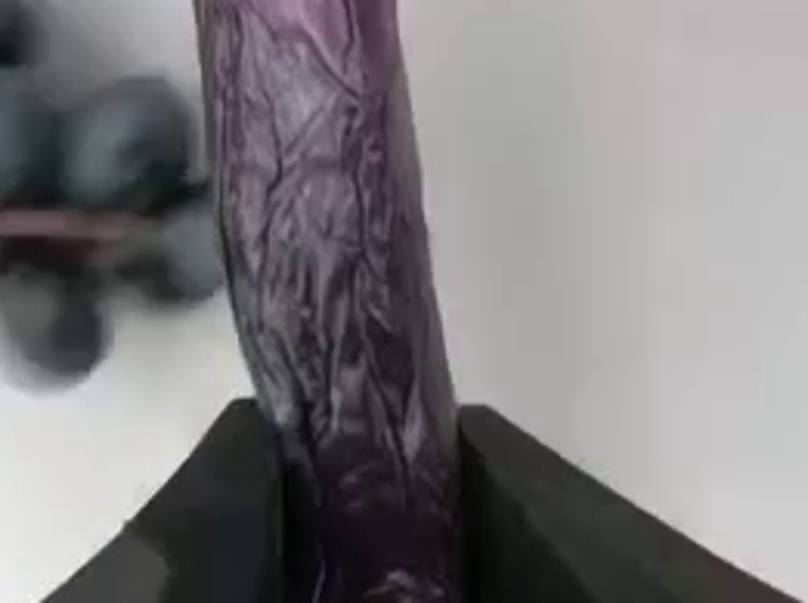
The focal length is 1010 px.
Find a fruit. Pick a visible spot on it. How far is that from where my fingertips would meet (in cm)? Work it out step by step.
Where the fingertips would meet: at (364, 457), depth ≈ 11.0 cm
Fruit: at (128, 131), depth ≈ 12.7 cm
Ahead = object depth - fingertip depth = 12.7 - 11.0 = 1.7 cm
Right of the fingertips ≈ -2.8 cm
Down from the fingertips ≈ -3.8 cm
Straight-line distance = sqrt(ahead^2 + right^2 + down^2) = sqrt(1.7^2 + (-2.8)^2 + (-3.8)^2) = 5.0 cm
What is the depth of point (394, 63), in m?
0.08
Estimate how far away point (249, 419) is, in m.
0.10
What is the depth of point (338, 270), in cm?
8.4
